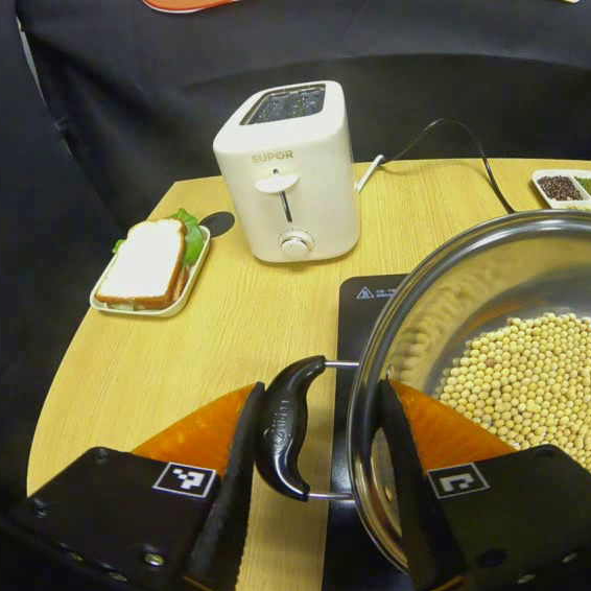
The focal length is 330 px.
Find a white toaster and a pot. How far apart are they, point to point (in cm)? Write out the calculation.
White toaster: at (281, 141), depth ~ 25.0 cm
Pot: at (541, 261), depth ~ 18.6 cm
Offset in the image plane ~ 20.5 cm
Depth offset = 25.0 - 18.6 = 6.4 cm
Total distance = sqrt(offset in the image plane**2 + depth offset**2) = sqrt(20.5**2 + 6.4**2) = 21.5 cm
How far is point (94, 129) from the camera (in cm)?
47.7
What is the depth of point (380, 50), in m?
0.426
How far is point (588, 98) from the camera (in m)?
0.440
